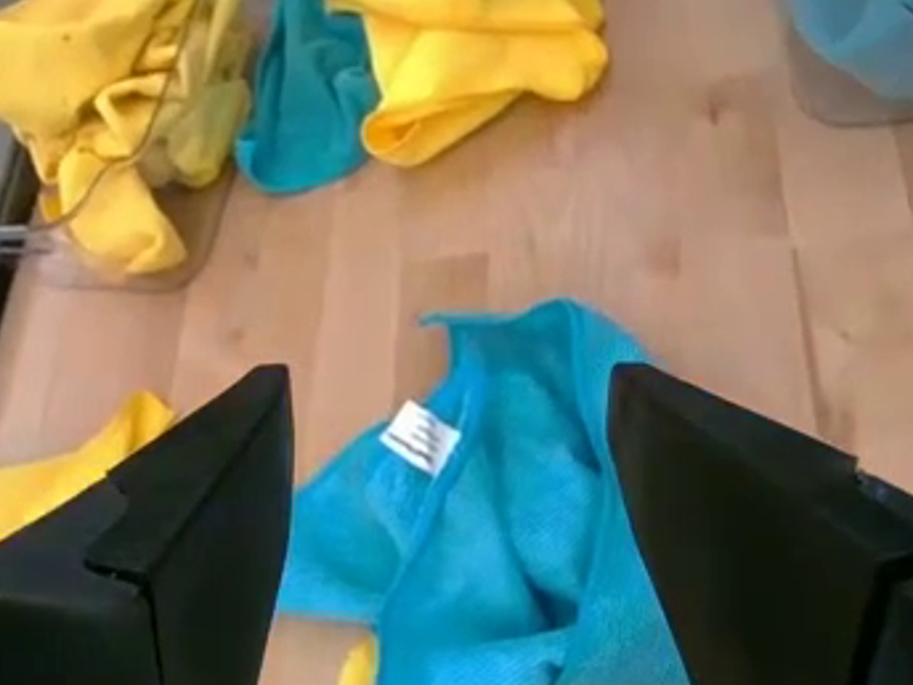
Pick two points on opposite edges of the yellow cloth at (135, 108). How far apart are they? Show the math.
Physical size ~ 15.8 cm
Edges: (34, 163), (249, 47)
Apparent size = sqrt((249 - 34)**2 + (163 - 47)**2) = 244 px
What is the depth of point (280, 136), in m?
0.532
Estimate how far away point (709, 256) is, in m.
0.388
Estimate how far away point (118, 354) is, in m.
0.527
